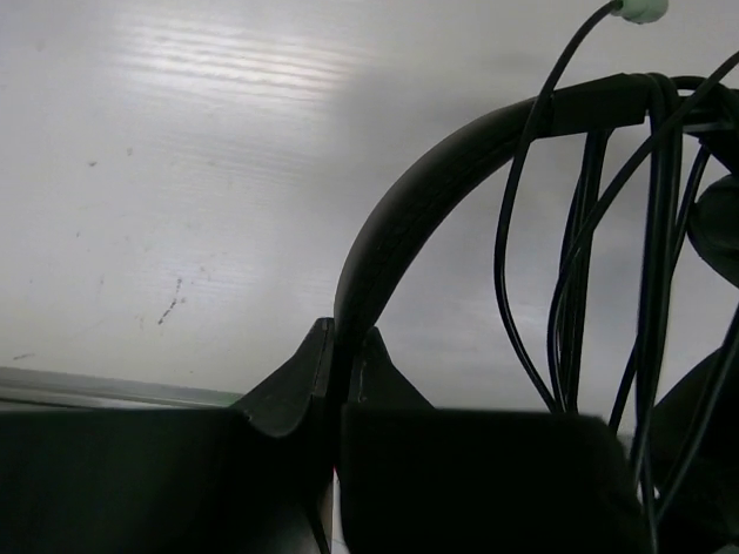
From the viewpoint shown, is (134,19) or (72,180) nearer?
(134,19)

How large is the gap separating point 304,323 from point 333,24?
19.6 centimetres

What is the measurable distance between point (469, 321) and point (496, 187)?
0.326ft

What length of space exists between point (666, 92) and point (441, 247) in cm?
21.0

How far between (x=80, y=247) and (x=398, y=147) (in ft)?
0.734

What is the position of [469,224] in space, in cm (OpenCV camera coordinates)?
(6.8, -3.6, 31.5)

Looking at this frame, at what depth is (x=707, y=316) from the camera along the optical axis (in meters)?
0.348

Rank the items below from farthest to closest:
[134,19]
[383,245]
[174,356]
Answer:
[174,356], [134,19], [383,245]

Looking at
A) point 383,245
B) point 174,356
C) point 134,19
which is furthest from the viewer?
point 174,356

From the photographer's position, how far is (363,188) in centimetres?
30.3

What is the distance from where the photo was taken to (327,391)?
0.309 ft

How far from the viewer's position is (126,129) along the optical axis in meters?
0.283

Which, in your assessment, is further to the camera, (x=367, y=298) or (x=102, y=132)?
(x=102, y=132)

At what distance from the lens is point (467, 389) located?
1.194ft

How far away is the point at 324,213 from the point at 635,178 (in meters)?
0.209

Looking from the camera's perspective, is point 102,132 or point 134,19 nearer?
point 134,19

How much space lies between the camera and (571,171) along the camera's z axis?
304 mm

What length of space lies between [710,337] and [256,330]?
0.348 meters

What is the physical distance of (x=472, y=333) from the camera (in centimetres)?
34.6

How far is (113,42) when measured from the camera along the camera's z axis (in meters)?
0.266

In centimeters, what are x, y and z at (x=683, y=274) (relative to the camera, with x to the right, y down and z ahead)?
(22.9, -0.2, 33.4)

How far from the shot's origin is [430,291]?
33.2cm

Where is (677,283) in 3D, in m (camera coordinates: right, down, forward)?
(0.226, 0.005, 0.336)
